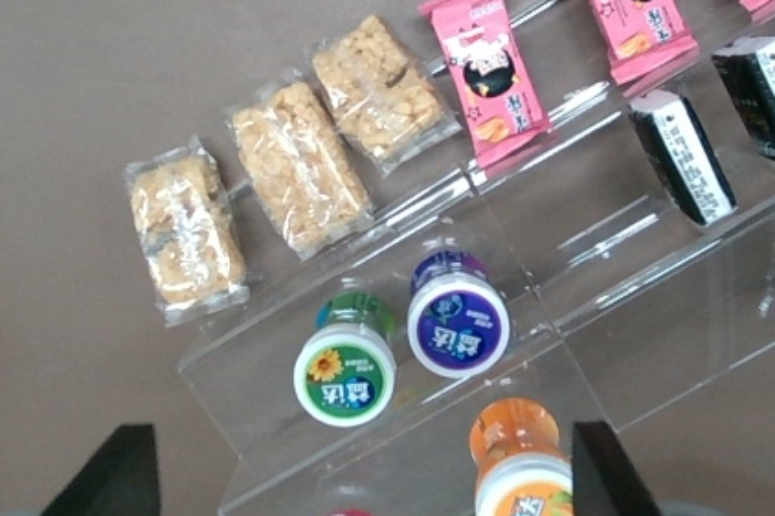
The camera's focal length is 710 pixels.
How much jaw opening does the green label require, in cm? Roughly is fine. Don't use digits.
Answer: four centimetres
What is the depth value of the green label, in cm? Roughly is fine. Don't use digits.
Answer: thirty-eight centimetres
